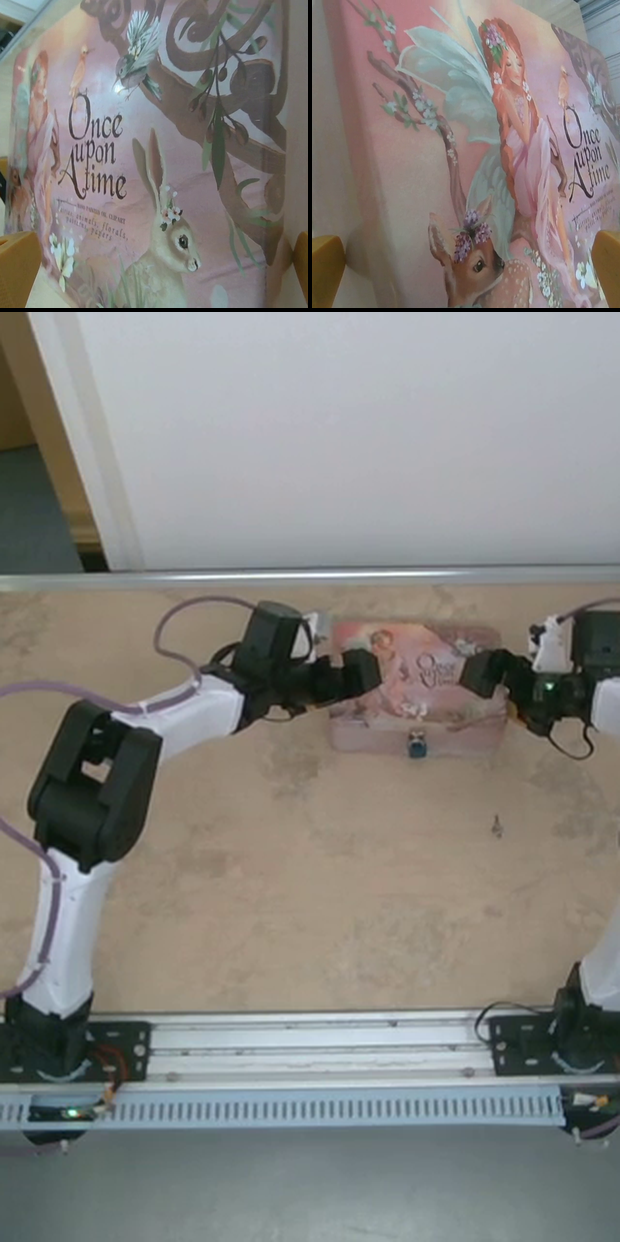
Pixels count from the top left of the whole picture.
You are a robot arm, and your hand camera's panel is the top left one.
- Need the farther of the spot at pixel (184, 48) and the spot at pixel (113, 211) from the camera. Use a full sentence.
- Between the spot at pixel (184, 48) and the spot at pixel (113, 211), the one lying at greater depth is the spot at pixel (113, 211).
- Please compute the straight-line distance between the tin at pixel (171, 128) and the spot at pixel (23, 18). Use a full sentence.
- The actual distance between the tin at pixel (171, 128) and the spot at pixel (23, 18) is close to 62.0 centimeters.
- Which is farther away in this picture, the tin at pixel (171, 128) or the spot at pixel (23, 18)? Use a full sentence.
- In this photo, of the tin at pixel (171, 128) and the spot at pixel (23, 18), the more distant one is the spot at pixel (23, 18).
